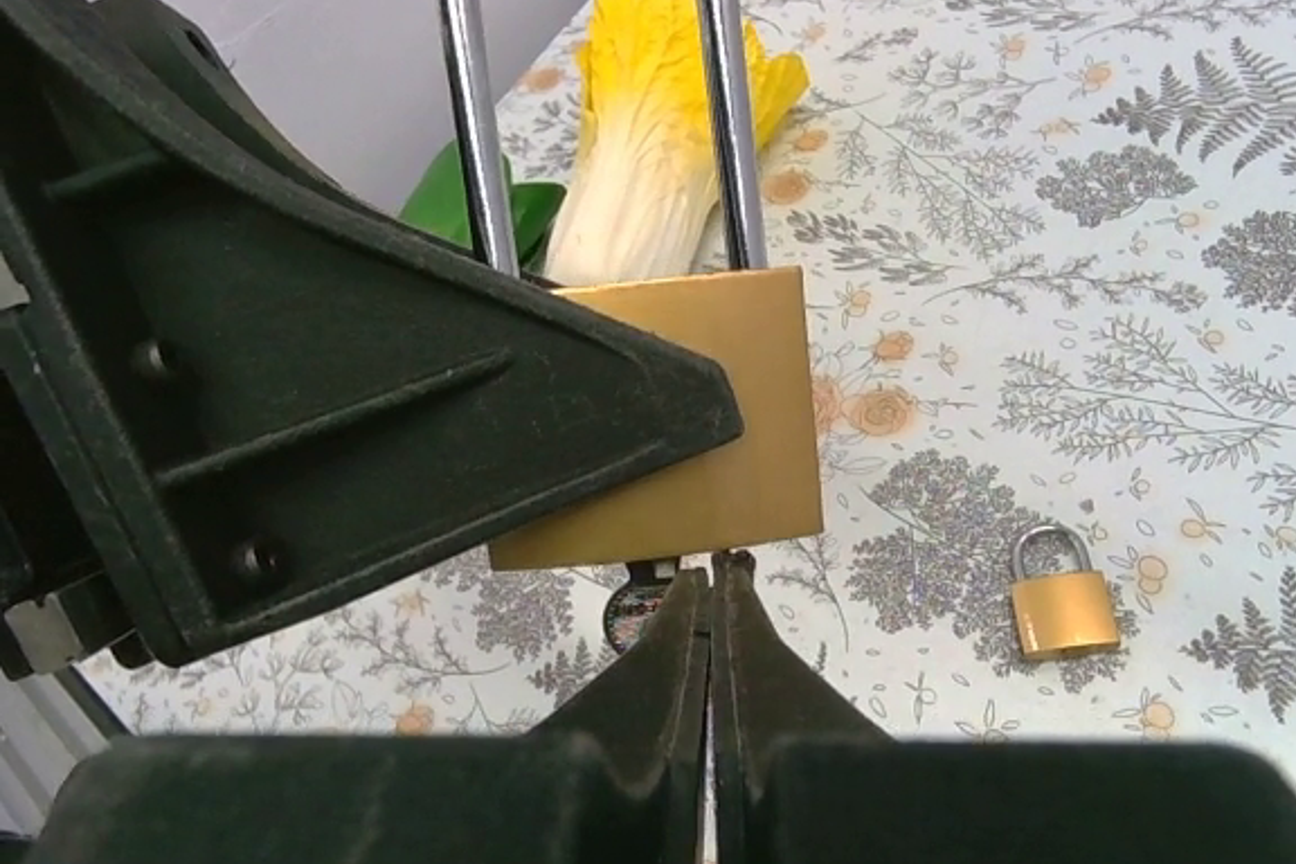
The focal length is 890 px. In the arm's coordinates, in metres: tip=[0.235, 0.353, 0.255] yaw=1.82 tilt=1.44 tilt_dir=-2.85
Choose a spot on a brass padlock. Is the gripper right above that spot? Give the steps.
Brass padlock: pixel (1063, 610)
Going straight down, the gripper lands at: (712, 589)
Error right in the image ≈ 0.068 m
Error up in the image ≈ 0.078 m, after correcting for the viewing angle (in raw pixels, the point is below the landing spot)
Image right, in the arm's axes = (cos(yaw), sin(yaw)) = (cos(1.82), sin(1.82)) = (-0.247, 0.969)
Image up, in the arm's axes = (-sin(yaw), cos(yaw)) = (-0.969, -0.247)
Move = error right · image right + error up · image up = 0.068 · (-0.247, 0.969) + 0.078 · (-0.969, -0.247) = (-0.092, 0.047) m
Target = tip + move = (0.235, 0.353) + (-0.092, 0.047) = (0.143, 0.400) m
Distance to move = √((-0.092)² + 0.047²) = 0.103 m
Lined up (within 0.02 m)? 0.103 ≥ 0.02, so no
